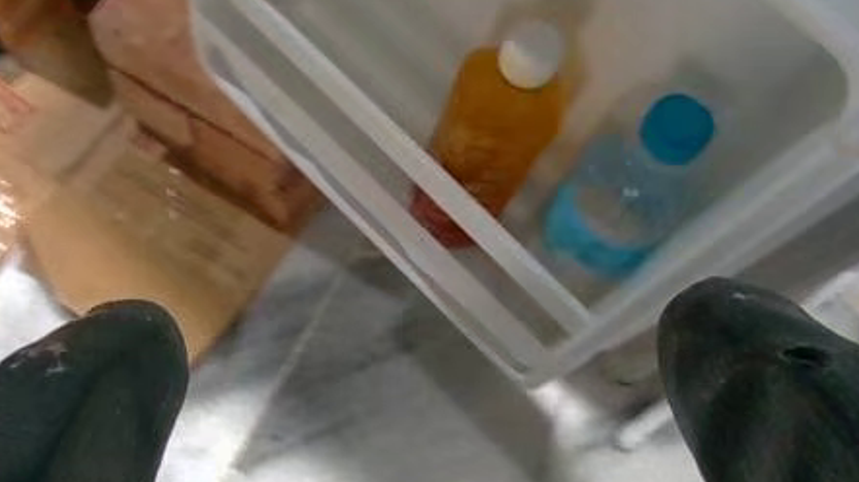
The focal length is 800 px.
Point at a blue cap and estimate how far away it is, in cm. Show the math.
Location: (675, 133)
Edges: (651, 155), (700, 106)
Apparent span = √((700 − 651)² + (155 − 106)²) = 69 px
True span ≈ 3.1 cm
Distance = focal length × true span ÷ apparent span = 800 × 3.1 ÷ 69 = 35.9 cm
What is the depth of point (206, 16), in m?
0.513
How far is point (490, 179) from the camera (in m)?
0.475
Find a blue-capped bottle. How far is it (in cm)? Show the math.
Location: (628, 193)
Edges: (588, 151), (684, 217)
Apparent span = √((684 − 588)² + (217 − 151)²) = 116 px
True span ≈ 6.5 cm
Distance = focal length × true span ÷ apparent span = 800 × 6.5 ÷ 116 = 44.8 cm
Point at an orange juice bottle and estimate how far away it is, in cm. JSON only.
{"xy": [502, 115], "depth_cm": 43.0}
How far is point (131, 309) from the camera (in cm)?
9.5
